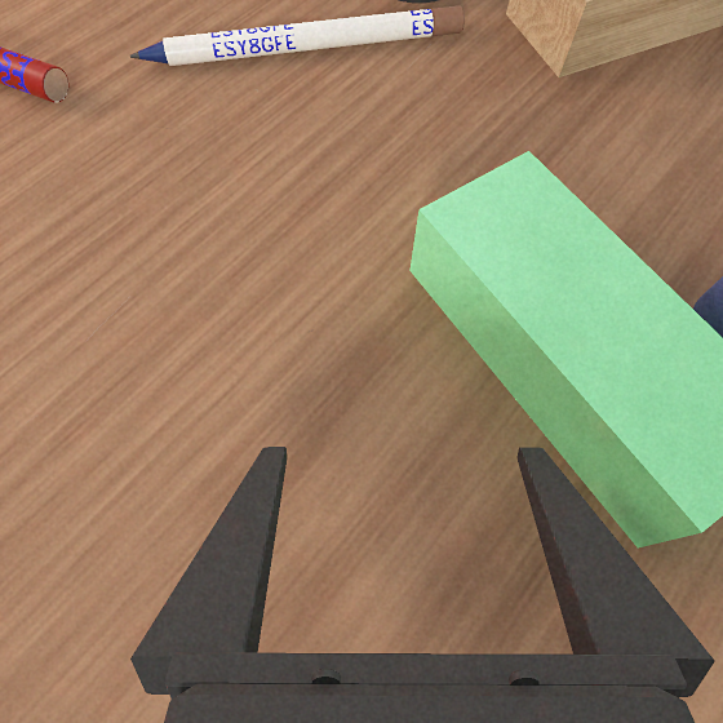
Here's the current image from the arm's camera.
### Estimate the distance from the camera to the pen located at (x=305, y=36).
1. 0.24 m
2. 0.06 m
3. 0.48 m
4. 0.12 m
1

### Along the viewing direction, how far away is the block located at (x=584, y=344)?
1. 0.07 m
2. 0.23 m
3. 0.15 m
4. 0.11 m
3

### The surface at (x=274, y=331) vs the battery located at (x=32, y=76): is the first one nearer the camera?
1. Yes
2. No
1

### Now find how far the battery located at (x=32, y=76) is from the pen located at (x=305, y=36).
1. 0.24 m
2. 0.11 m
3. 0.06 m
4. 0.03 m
2

